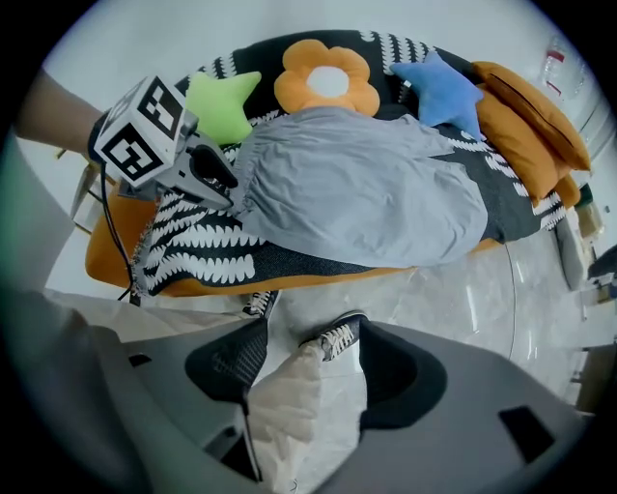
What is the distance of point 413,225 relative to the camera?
20.7cm

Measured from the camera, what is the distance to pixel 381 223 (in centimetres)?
21.6

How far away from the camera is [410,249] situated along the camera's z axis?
0.20 meters

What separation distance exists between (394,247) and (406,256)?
2.8 cm

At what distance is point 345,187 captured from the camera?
0.24m

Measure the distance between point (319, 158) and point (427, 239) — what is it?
0.25m

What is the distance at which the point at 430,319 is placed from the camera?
478mm

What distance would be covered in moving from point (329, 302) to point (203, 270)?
1.544ft

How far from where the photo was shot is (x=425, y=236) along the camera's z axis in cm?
20.2

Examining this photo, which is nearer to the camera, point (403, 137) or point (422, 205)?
point (422, 205)

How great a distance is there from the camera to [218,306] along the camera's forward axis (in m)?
0.63

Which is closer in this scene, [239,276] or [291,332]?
[239,276]

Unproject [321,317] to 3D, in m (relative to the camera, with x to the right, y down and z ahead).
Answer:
(0.050, 0.285, 0.553)

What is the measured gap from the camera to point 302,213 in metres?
0.24

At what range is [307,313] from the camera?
1.853ft

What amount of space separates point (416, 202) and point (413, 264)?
0.11 m

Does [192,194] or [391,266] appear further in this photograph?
[391,266]

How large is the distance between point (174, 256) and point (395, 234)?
416 mm

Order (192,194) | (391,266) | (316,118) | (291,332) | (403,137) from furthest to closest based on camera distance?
(291,332)
(316,118)
(403,137)
(391,266)
(192,194)

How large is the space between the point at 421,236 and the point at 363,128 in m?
0.31

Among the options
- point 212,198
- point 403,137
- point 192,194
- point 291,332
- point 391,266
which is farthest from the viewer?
point 291,332

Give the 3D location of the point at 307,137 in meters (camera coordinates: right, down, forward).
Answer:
(-0.003, -0.257, 0.297)

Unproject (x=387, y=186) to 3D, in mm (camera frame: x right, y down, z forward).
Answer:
(142, -109, 231)
